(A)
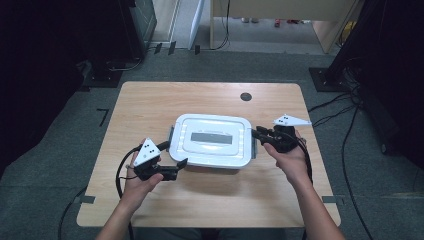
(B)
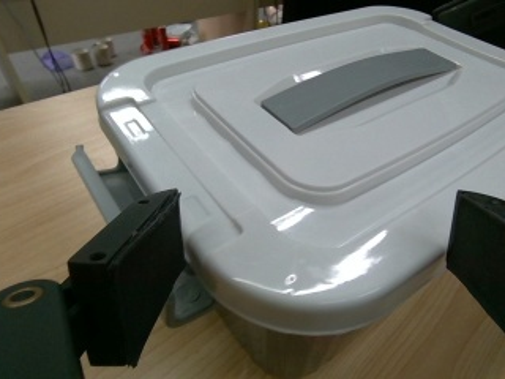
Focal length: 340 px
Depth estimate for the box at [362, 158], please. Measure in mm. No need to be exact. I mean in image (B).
About 138 millimeters from the camera.
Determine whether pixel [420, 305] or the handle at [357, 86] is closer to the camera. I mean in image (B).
The handle at [357, 86] sits closer.
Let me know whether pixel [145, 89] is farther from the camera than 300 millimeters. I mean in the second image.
No.
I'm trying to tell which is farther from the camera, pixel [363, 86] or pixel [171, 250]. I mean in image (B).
I think pixel [363, 86].
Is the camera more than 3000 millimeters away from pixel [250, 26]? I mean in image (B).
No.
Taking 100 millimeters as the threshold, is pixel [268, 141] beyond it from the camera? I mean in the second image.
Yes.
